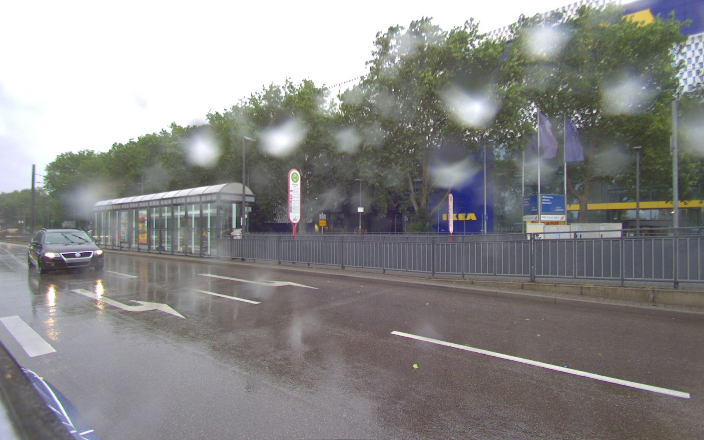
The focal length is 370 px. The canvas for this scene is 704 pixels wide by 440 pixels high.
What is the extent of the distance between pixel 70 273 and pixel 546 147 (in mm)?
31054

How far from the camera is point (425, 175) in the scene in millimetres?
35992

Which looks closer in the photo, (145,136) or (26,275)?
(26,275)

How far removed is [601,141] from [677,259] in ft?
110

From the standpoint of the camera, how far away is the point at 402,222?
66.7 metres

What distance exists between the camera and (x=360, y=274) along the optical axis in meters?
9.60

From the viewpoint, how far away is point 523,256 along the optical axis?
287 inches

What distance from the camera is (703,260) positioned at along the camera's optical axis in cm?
561

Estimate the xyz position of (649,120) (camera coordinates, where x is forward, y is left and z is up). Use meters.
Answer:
(27.57, -22.81, 7.18)

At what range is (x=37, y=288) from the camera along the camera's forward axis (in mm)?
9221

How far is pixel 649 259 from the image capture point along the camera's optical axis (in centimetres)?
605

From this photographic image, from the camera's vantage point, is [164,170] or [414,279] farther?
[164,170]

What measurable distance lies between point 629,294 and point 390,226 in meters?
62.5

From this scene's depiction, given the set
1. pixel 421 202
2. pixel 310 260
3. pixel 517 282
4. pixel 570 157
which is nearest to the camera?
pixel 517 282

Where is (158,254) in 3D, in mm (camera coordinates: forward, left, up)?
(18417, 9445, -1743)

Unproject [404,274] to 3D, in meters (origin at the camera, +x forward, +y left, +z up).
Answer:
(9.11, -1.44, -1.36)

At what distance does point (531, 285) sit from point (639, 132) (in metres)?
29.8

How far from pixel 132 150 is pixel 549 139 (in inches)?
2545

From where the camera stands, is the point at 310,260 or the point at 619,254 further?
the point at 310,260

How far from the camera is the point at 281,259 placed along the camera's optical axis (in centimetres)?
1221

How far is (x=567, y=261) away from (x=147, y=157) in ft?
207

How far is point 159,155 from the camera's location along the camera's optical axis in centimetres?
5755

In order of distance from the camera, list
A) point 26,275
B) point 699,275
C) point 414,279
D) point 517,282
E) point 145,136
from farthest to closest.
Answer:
point 145,136, point 26,275, point 414,279, point 517,282, point 699,275
